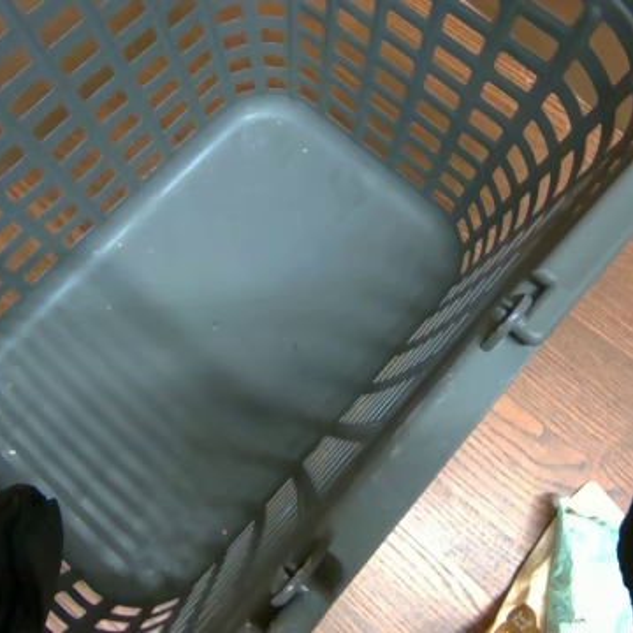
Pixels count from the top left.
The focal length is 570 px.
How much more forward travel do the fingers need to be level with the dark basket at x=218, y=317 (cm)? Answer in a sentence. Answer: The axial distance from the jaws to the dark basket at x=218, y=317 is 32.2 centimeters.
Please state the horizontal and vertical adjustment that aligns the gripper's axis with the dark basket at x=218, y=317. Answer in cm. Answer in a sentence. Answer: Aligning the claw with the dark basket at x=218, y=317 in the gripper's own frame takes 8.4 centimeters to the left and 12.0 centimeters down.
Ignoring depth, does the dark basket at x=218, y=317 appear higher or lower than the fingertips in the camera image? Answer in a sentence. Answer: The dark basket at x=218, y=317 is higher in the camera image.
